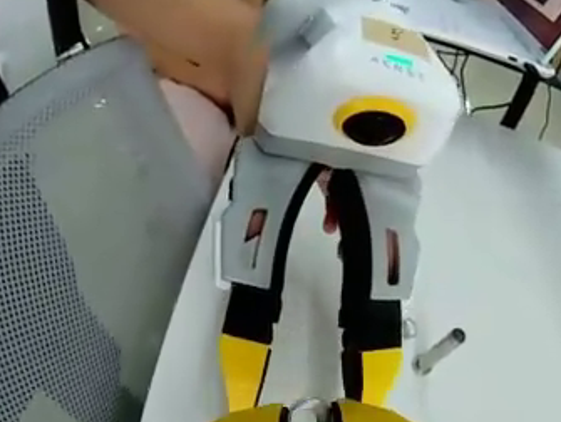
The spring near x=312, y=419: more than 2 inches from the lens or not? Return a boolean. True
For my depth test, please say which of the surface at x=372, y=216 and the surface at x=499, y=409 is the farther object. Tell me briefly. The surface at x=499, y=409, it's more distant.
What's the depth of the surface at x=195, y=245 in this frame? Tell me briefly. Roughly 12.3 inches.
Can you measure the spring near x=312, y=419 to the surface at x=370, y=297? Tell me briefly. About 2.4 inches, straight-line.
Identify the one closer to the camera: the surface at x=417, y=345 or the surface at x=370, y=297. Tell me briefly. I'd say the surface at x=370, y=297.
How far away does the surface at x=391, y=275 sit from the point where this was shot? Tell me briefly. Roughly 6.0 inches from the viewpoint.
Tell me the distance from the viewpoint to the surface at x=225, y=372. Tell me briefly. The depth is 5.3 inches.
